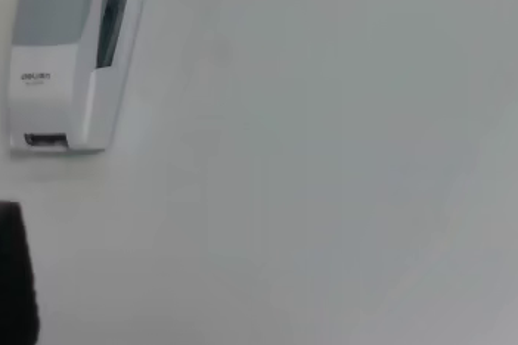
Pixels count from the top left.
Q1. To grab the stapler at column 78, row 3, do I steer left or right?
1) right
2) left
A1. 2)

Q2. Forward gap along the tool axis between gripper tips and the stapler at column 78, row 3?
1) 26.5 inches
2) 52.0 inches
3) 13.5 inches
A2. 3)

